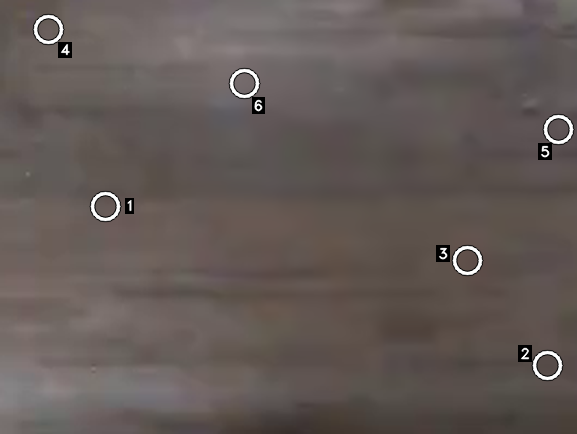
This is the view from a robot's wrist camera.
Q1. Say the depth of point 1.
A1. 809 millimetres

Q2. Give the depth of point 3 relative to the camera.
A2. 785 millimetres

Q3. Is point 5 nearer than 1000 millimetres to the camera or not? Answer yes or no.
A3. yes

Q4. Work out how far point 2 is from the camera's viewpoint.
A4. 779 millimetres

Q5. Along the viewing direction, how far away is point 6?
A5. 799 millimetres

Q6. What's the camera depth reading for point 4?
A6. 812 millimetres

